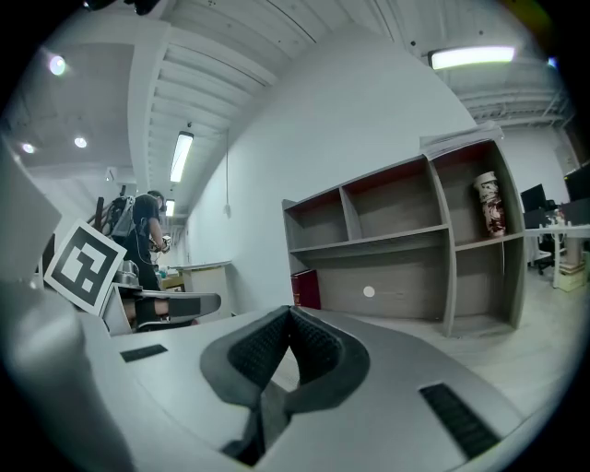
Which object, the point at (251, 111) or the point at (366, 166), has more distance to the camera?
point at (251, 111)

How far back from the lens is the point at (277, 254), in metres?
0.908

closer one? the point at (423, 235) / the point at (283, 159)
point at (423, 235)

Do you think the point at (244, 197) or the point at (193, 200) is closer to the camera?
point at (244, 197)

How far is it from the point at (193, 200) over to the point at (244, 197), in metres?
2.540

